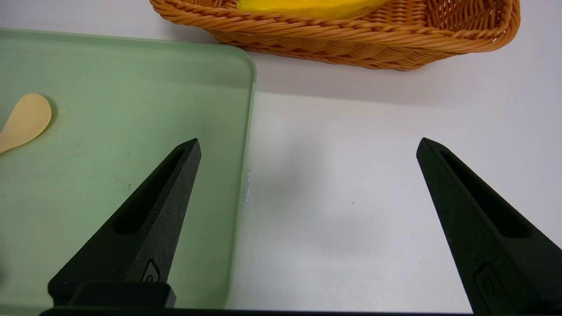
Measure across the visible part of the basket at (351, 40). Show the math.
Real size ≈ 25.5 cm
Edges: (212, 35), (516, 35)
Apparent size = 516 − 212 = 304 px
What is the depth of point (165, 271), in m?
0.083
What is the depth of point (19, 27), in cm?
31.1
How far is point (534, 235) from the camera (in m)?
0.072
